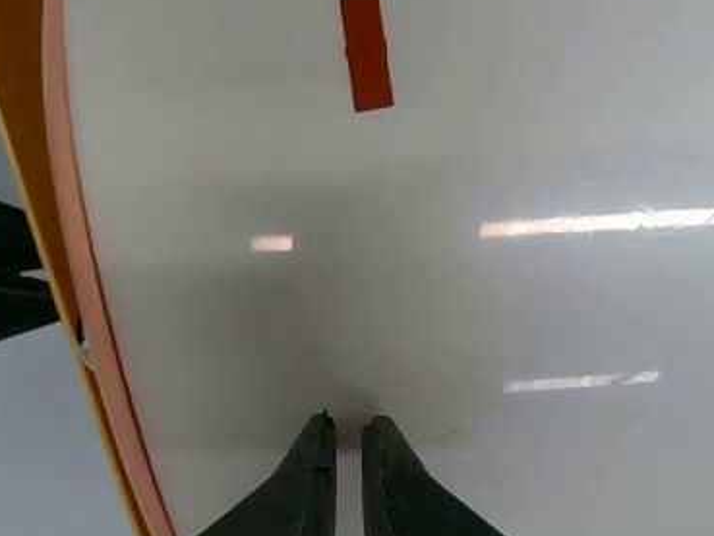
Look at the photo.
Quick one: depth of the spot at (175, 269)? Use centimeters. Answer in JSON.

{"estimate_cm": 13.6}

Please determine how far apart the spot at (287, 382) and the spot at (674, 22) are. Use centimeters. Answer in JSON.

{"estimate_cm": 9.5}

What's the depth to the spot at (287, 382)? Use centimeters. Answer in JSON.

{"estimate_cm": 14.2}

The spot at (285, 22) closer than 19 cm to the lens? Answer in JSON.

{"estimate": true}

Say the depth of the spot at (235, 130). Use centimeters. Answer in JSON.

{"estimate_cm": 13.5}

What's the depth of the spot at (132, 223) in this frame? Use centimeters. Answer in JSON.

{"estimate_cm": 13.4}

